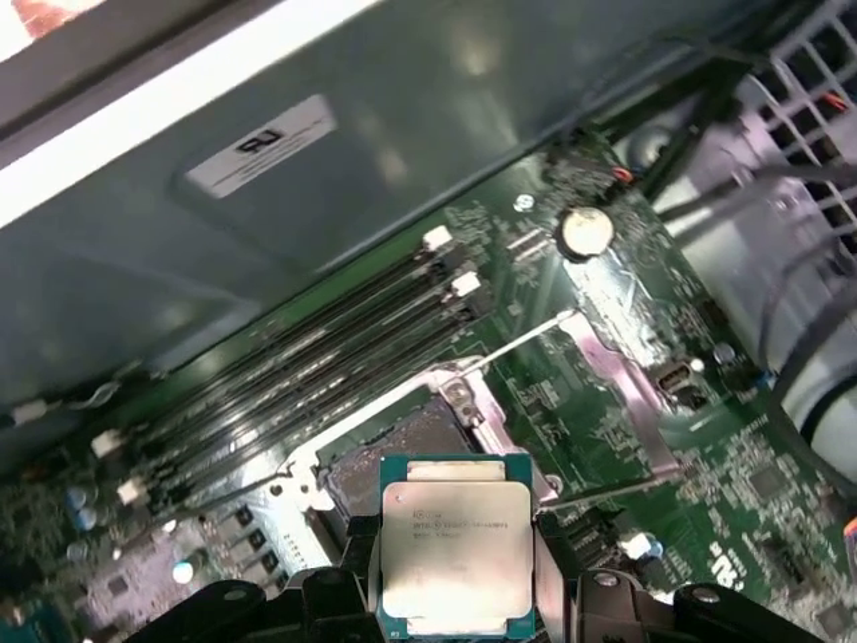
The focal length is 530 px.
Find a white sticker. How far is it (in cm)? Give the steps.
Location: (308, 121)
Opposite edges: (201, 187), (329, 108)
Size in pixels = √((329 − 201)² + (187 − 108)²) = 150 px
Physical size ≈ 3.1 cm
Depth = focal length × physical size / size in pixels = 530 × 3.1 / 150 = 11.0 cm
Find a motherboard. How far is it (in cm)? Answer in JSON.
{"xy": [537, 320], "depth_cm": 21.5}
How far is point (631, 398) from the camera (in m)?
0.212
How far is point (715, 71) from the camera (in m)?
0.228
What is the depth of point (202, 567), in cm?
21.0
